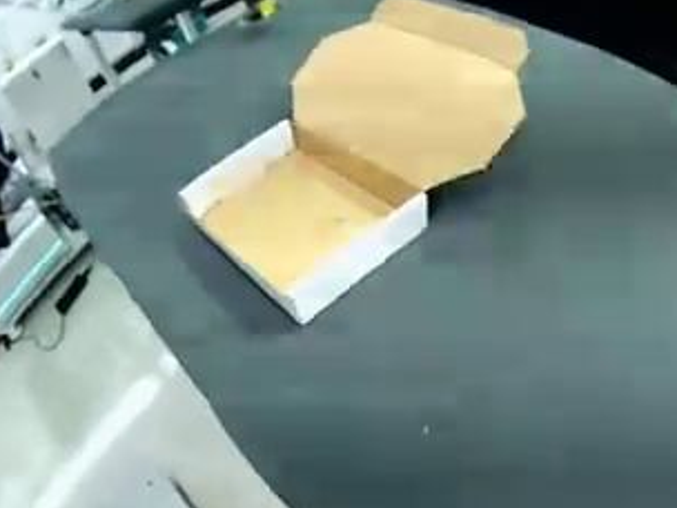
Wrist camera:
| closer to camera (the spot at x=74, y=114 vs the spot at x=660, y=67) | spot at x=660, y=67 |
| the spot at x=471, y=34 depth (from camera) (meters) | 0.394 |
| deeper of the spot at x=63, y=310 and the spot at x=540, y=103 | spot at x=63, y=310 |
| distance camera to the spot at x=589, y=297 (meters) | 0.333 |
